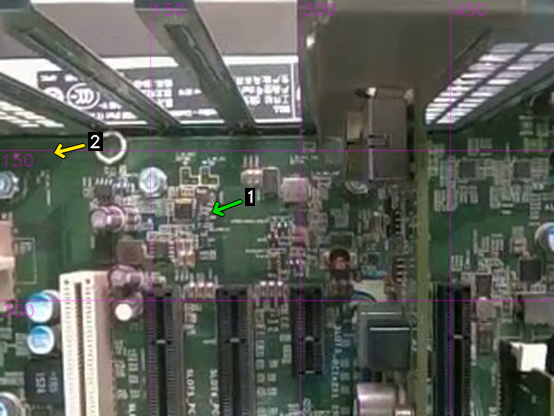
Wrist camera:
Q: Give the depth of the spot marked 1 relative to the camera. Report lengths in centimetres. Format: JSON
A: {"answer_cm": 19.6}
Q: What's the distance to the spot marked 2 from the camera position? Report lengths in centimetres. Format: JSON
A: {"answer_cm": 19.9}
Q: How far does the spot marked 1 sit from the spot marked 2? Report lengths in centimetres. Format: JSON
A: {"answer_cm": 4.8}
